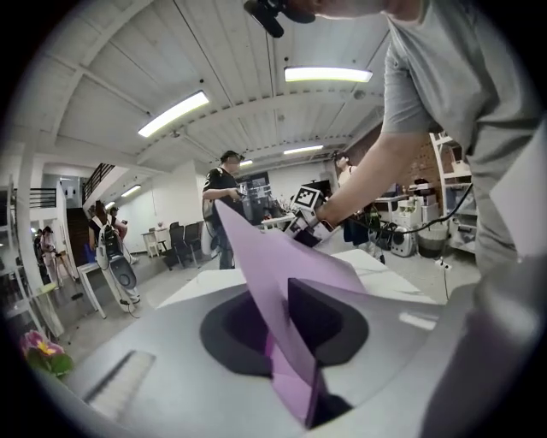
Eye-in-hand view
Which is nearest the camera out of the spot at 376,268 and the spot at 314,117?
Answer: The spot at 376,268
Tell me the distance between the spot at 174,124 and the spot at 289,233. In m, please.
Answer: 2.90 m
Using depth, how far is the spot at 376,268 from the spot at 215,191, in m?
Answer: 1.24 m
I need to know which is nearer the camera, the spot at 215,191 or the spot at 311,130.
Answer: The spot at 215,191
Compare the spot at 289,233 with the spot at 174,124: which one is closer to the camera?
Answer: The spot at 289,233
